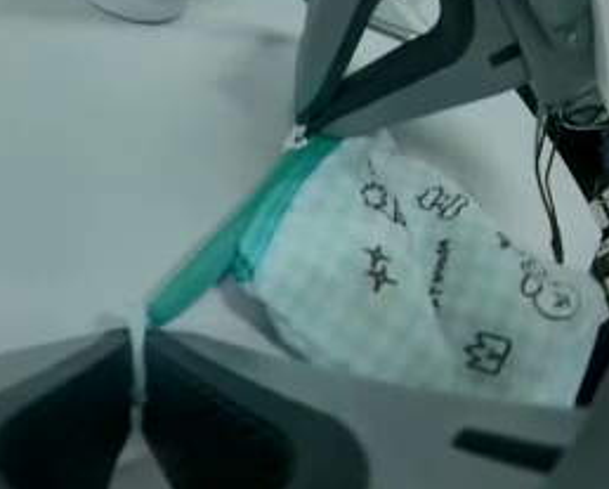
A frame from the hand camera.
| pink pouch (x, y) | No pink pouch in view. |
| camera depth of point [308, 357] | 13.8 cm. |
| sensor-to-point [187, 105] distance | 15.9 cm. |
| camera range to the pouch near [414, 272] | 14.6 cm. |
